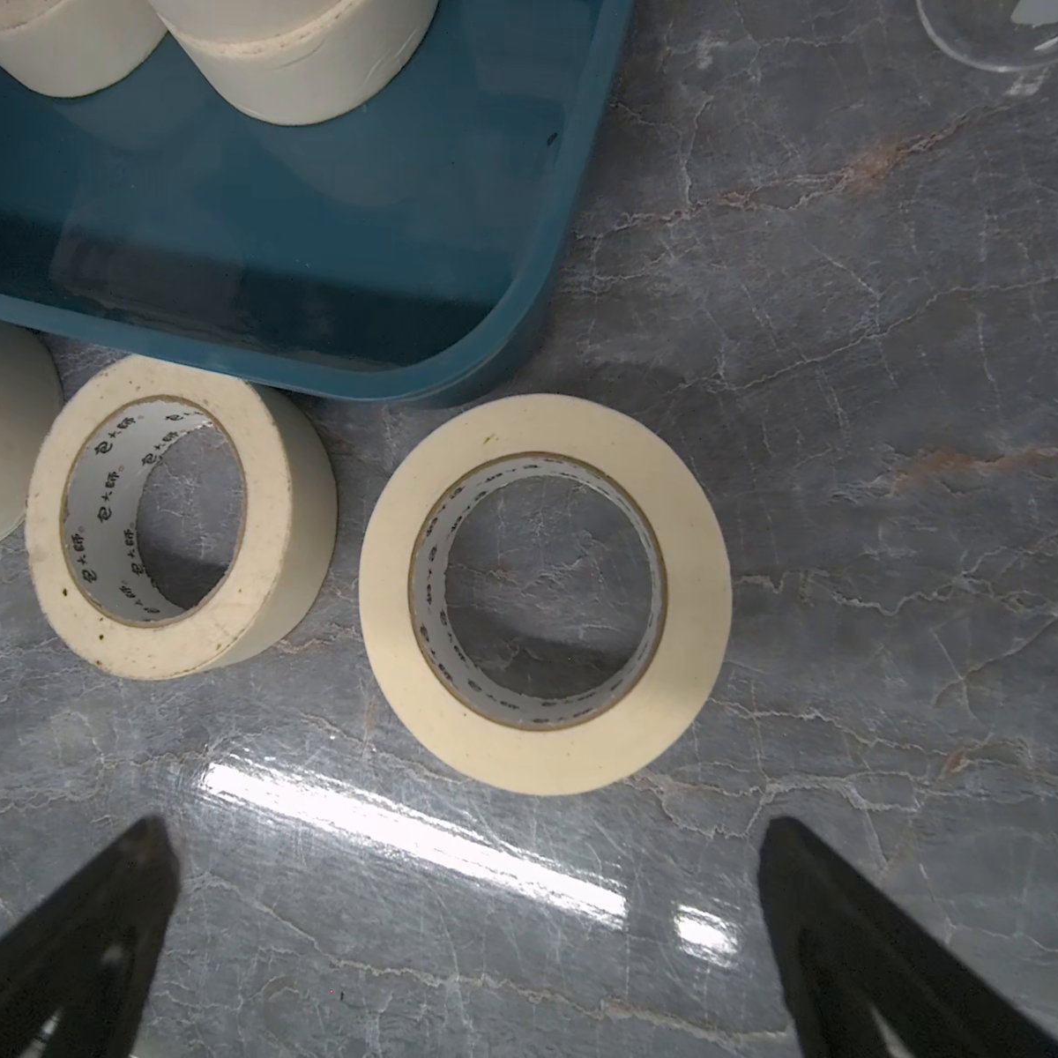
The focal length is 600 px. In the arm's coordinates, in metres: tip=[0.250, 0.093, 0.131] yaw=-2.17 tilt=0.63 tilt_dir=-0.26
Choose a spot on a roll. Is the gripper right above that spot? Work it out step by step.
Roll: at (527, 743)
Spot straight below the gripper: (530, 734)
Error right in the image ~ -0.001 m
Error up in the image ~ -0.003 m
Image right, in the arm's axes = (cos(yaw), sin(yaw)) = (cos(-2.17), sin(-2.17)) = (-0.564, -0.826)
Image up, in the arm's axes = (-sin(yaw), cos(yaw)) = (0.826, -0.564)
Move = error right * image right + error up * image up = -0.001 * (-0.564, -0.826) + (-0.003) * (0.826, -0.564) = (-0.002, 0.003) m
Target = tip + move = (0.250, 0.093) + (-0.002, 0.003) = (0.248, 0.096) m
Length of the move = sqrt((-0.002)**2 + 0.003**2) = 0.004 m
Lined up (within 0.02 m)? 0.004 < 0.02, so yes
